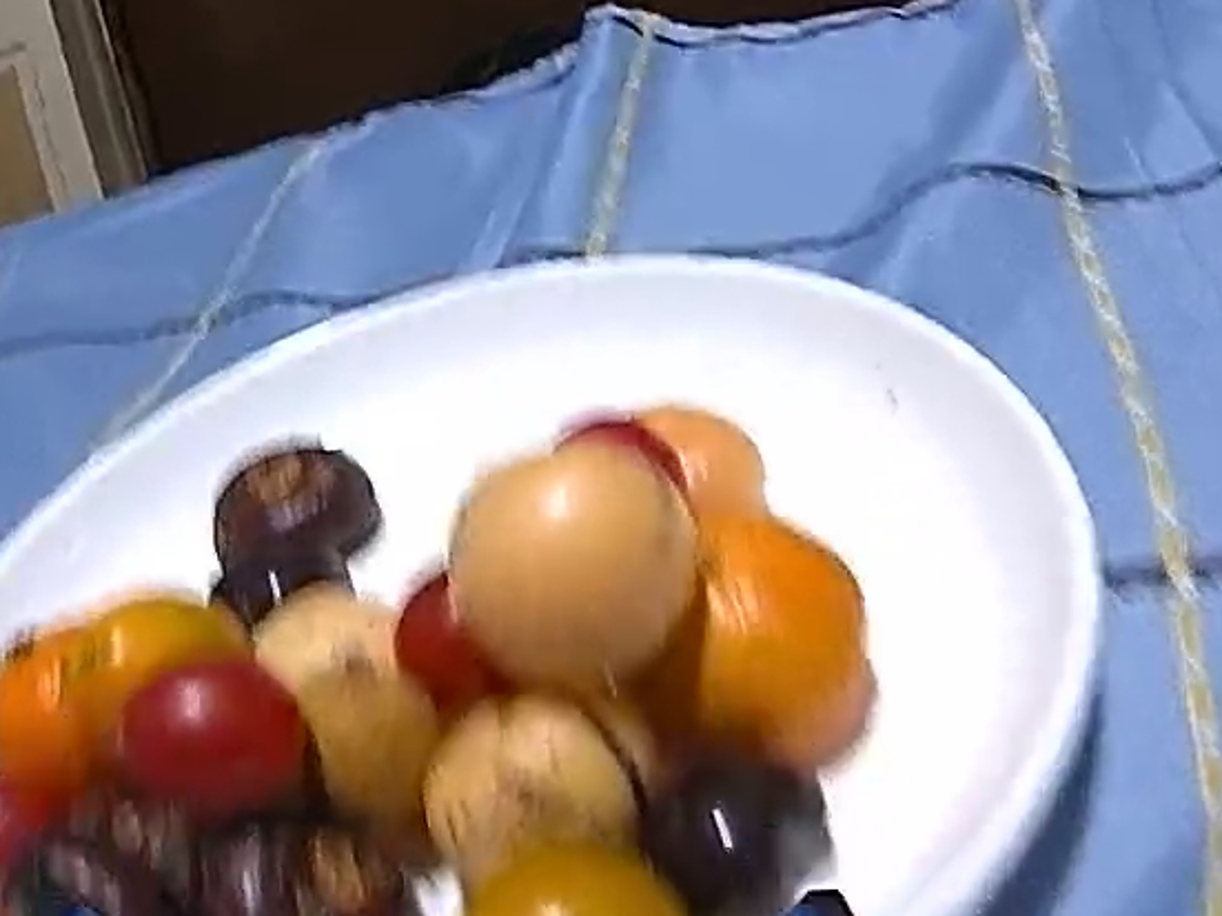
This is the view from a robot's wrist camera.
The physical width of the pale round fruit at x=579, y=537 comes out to 1.6 inches.
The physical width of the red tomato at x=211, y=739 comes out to 1.3 inches.
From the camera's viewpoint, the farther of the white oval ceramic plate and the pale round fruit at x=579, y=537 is the white oval ceramic plate.
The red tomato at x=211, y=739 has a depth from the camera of 8.7 inches.
